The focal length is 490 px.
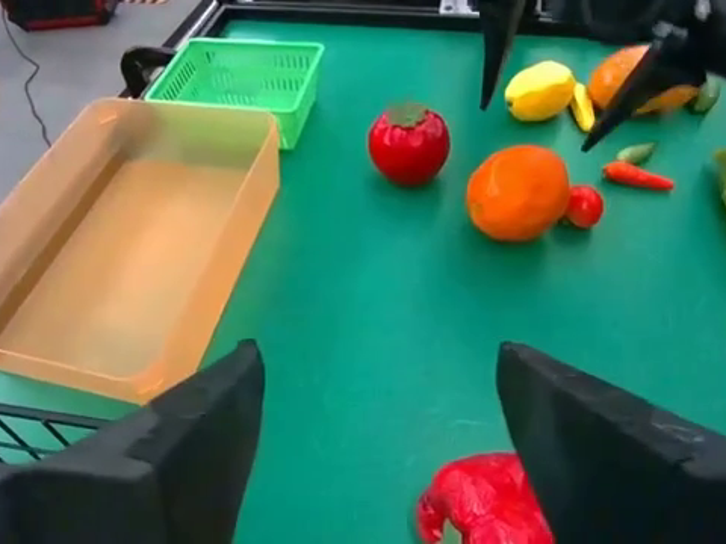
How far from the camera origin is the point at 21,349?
35.9cm

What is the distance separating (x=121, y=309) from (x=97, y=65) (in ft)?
7.572

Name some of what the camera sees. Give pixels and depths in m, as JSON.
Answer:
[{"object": "red pepper", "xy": [486, 499], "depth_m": 0.237}]

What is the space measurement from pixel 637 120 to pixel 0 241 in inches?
22.58

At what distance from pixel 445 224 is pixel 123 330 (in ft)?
0.894

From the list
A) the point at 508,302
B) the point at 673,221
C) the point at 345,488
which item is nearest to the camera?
the point at 345,488

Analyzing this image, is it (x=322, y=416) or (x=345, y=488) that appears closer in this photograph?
(x=345, y=488)

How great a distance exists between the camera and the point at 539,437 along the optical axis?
0.294 ft

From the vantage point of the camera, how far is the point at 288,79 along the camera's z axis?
1.709 ft

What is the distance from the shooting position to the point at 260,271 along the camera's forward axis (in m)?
0.397

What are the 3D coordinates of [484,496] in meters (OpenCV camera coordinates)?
(0.058, 0.109, 0.238)

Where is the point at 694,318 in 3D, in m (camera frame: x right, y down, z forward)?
(0.235, 0.033, 0.357)

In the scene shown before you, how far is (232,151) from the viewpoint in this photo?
1.493 ft

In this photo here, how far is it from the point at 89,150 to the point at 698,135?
0.565 m

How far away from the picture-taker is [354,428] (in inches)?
12.52

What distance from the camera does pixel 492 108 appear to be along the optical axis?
1.664 feet

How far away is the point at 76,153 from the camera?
42.5cm

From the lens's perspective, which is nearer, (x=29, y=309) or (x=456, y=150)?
(x=29, y=309)
